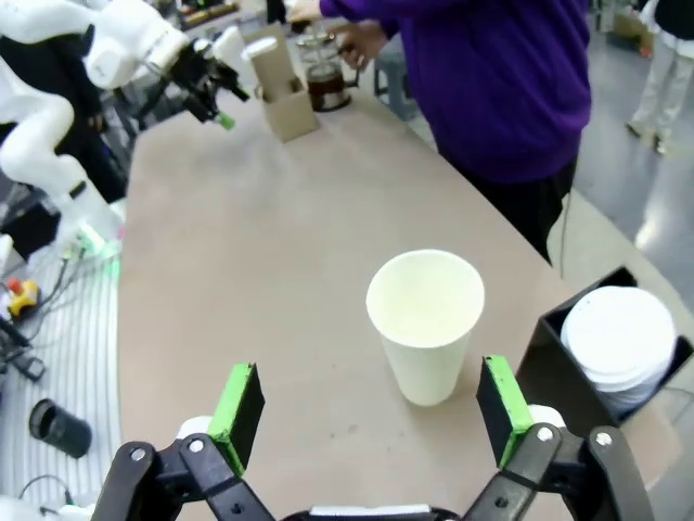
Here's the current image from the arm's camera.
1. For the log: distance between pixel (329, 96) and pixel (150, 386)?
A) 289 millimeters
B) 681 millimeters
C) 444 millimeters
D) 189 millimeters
B) 681 millimeters
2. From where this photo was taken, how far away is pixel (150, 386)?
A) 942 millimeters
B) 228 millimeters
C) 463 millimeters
C) 463 millimeters
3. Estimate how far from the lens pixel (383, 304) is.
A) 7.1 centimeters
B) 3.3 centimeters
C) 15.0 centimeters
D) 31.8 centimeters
D) 31.8 centimeters
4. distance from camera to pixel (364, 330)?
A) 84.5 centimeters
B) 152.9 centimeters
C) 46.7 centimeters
C) 46.7 centimeters
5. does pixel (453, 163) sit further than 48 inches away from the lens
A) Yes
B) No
B) No
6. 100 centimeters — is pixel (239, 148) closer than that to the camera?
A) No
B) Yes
B) Yes
